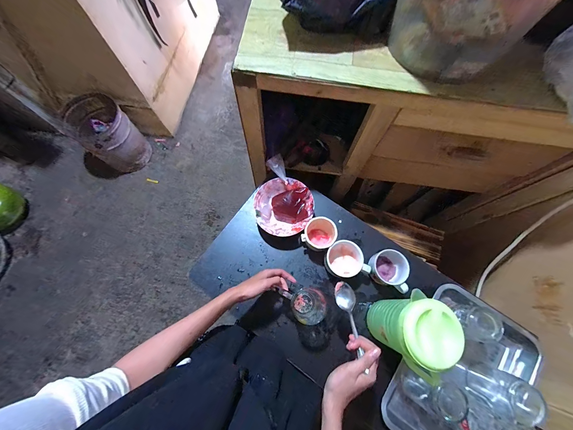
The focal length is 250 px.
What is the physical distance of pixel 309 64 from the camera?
1.534 ft

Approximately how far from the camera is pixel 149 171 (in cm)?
148.7

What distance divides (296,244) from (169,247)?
971mm

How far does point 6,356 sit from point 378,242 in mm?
1710

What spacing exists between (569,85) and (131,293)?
165.6 centimetres

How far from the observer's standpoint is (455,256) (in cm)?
88.5

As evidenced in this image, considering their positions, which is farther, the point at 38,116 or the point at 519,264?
the point at 38,116

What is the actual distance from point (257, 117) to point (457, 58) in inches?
15.34

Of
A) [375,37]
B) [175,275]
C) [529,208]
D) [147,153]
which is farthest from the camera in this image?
[147,153]

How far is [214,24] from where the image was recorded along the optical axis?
181.0cm

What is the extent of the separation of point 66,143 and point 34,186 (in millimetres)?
304

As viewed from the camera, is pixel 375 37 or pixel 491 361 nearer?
pixel 375 37

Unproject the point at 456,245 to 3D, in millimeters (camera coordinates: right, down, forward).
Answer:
(607, 109, 880)

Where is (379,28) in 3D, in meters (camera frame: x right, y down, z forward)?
(0.179, -0.357, 0.472)

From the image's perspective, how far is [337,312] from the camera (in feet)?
2.003

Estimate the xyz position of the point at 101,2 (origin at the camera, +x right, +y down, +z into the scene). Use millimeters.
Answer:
(-769, -886, 1027)

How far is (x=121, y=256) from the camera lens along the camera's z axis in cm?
133.1

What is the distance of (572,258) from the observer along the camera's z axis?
0.558m

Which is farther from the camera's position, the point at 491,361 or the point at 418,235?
the point at 418,235

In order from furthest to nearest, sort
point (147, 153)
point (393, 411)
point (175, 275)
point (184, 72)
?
point (184, 72) > point (147, 153) > point (175, 275) > point (393, 411)

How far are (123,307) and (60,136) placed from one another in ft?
3.448

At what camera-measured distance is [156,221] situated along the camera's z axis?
1.406 m

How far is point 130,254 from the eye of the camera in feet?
4.394
